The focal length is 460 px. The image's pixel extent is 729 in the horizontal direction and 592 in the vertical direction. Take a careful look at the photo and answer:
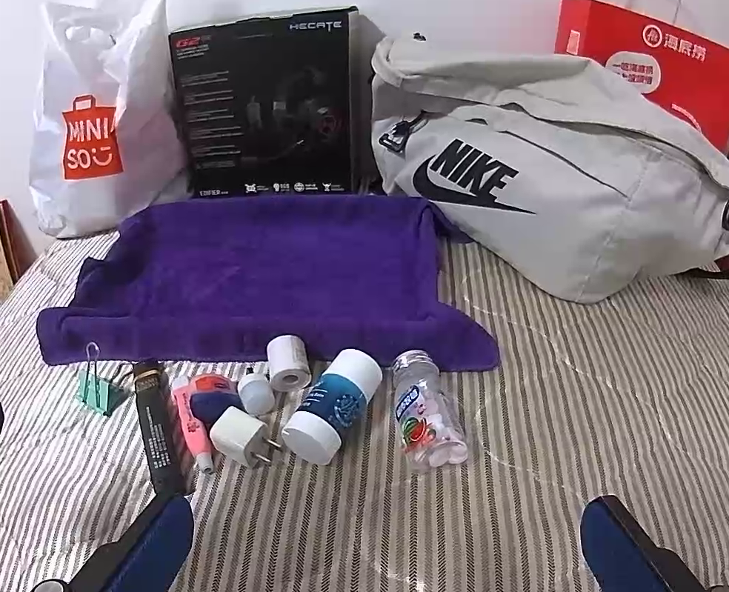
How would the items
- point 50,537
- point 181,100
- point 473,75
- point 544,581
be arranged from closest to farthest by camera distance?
point 544,581 < point 50,537 < point 473,75 < point 181,100

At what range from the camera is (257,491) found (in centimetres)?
26.0

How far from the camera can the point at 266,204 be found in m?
0.493

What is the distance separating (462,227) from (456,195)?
0.036 metres

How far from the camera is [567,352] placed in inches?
13.65

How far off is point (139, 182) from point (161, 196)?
41mm

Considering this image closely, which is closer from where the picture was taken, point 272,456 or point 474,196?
point 272,456

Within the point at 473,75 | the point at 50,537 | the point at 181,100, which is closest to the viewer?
the point at 50,537

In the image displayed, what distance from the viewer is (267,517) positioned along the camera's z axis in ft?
0.805

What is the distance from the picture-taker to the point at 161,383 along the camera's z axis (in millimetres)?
336

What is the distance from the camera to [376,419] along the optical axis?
11.94 inches

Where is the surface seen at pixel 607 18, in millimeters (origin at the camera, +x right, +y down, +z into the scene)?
(249, -310, 372)

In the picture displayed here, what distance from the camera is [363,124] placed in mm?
520

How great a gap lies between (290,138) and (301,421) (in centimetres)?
37.0

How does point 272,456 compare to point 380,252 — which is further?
point 380,252

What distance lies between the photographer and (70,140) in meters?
0.451

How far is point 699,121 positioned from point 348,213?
45.4 centimetres

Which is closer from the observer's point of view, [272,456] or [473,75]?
[272,456]

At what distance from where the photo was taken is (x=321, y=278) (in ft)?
1.389

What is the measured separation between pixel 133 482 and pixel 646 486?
352 mm

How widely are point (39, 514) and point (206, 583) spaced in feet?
0.483

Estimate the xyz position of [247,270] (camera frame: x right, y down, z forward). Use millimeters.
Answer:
(-115, -27, 442)

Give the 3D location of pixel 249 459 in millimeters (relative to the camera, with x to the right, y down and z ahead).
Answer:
(-74, 101, 267)
